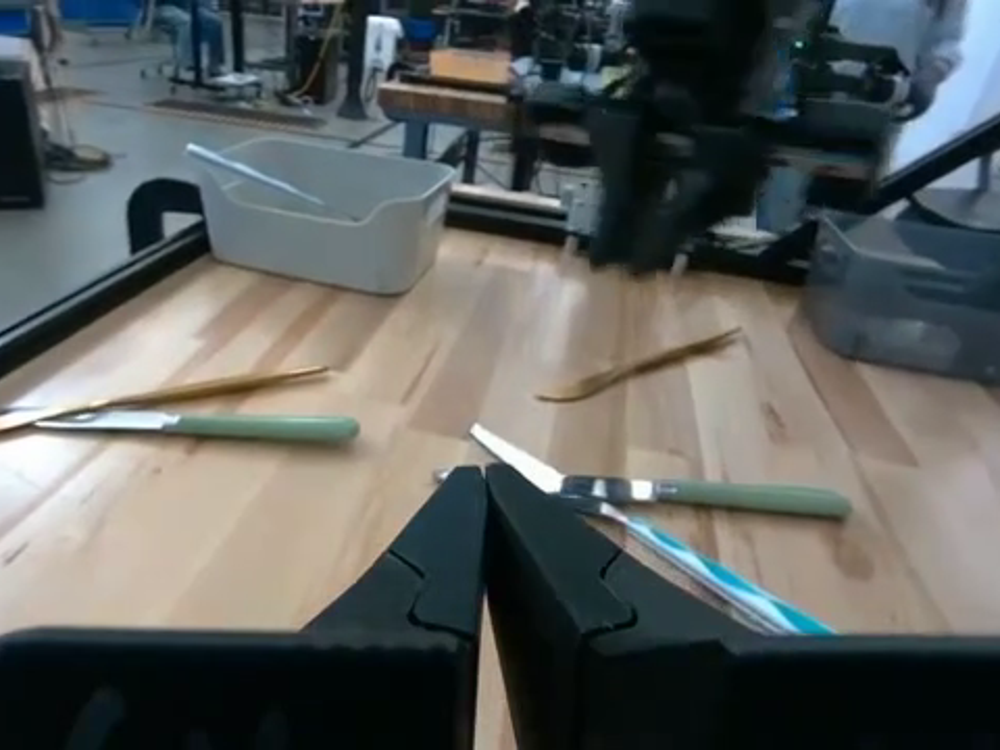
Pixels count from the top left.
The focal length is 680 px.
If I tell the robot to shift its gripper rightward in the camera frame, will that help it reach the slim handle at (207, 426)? no
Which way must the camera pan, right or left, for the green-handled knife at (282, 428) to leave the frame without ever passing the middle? right
